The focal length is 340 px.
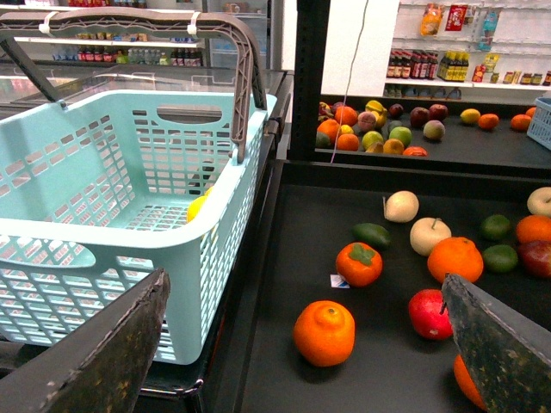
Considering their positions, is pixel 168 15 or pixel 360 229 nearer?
pixel 168 15

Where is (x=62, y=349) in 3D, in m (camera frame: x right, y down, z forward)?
(-0.041, 0.027, 0.066)

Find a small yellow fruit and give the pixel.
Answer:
(195, 208)

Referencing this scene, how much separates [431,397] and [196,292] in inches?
15.99

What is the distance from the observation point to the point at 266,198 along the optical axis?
808mm

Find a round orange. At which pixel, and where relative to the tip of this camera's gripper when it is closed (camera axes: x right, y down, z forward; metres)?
[325, 333], offset (0.061, 0.152, 0.379)

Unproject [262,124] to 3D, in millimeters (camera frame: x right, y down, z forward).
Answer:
(-14, -96, 383)

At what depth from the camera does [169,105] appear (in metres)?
0.541

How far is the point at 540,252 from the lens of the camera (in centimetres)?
68.8

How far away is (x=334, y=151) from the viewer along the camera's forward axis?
98.5cm

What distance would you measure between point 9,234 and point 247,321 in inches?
13.88

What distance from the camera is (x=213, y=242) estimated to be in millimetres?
309

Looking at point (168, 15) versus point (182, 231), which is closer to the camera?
point (182, 231)

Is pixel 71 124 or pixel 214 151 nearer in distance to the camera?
pixel 71 124

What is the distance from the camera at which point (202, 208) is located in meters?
0.239

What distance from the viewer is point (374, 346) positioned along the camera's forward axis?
55.1 centimetres

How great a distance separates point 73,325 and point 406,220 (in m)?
0.737

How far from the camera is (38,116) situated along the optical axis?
402 mm

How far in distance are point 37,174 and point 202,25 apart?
26.2cm

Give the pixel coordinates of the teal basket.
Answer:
[129,232]
